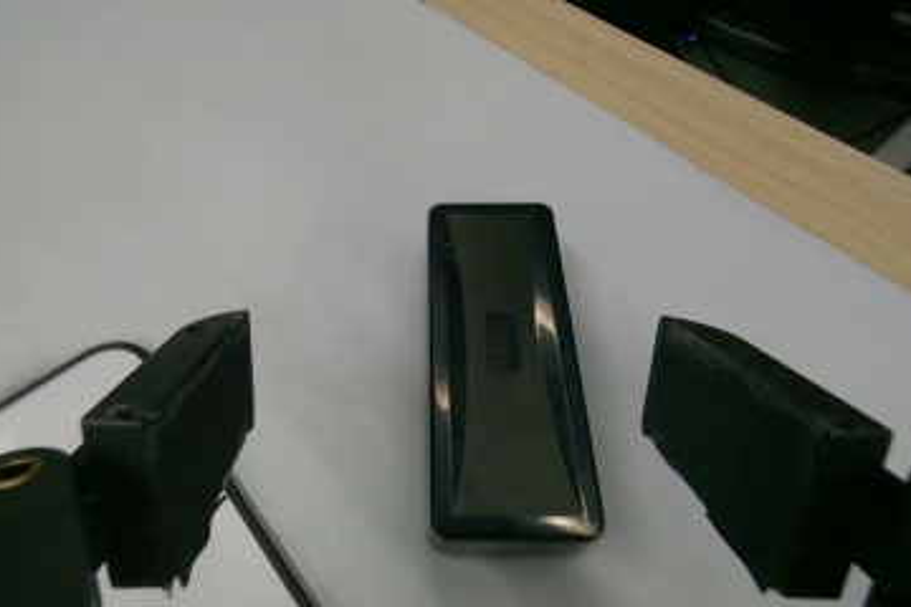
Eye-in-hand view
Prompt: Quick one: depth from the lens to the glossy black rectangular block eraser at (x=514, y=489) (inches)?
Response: 6.2 in from the camera.

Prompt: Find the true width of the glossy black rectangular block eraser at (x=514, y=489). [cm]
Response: roughly 4.7 cm

